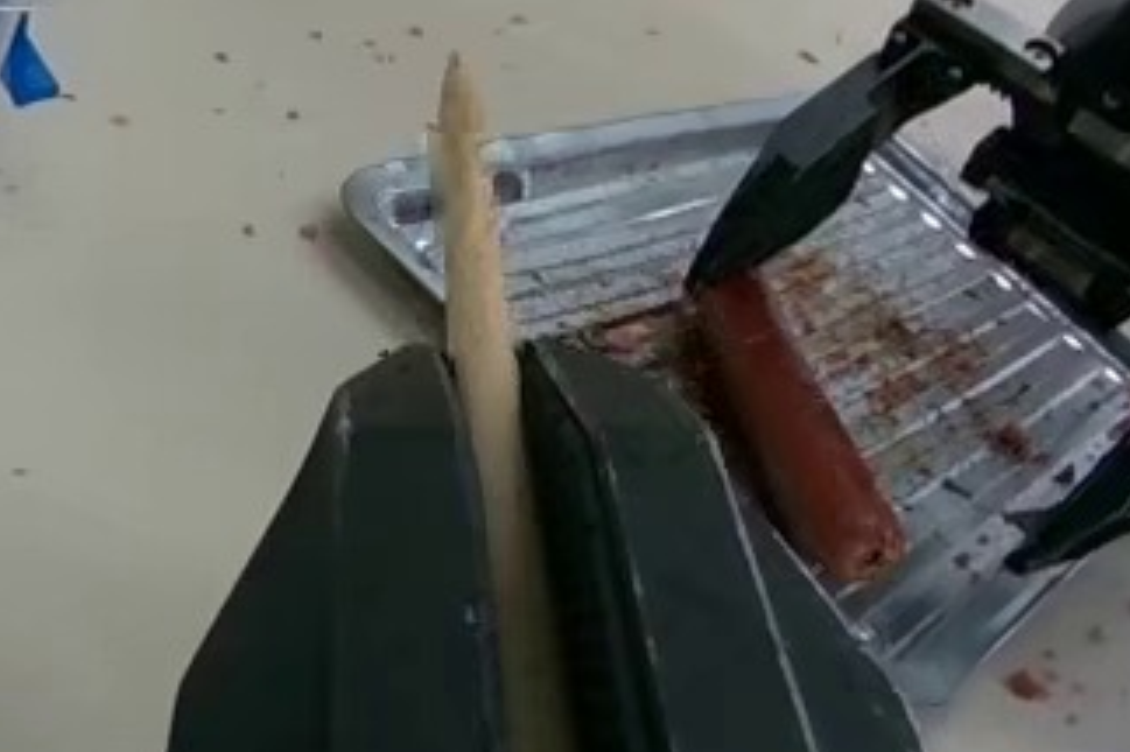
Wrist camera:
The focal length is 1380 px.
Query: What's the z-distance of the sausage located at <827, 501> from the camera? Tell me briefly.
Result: Depth: 239 millimetres.
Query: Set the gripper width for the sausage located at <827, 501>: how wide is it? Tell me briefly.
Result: About 17 millimetres, judging by the image.
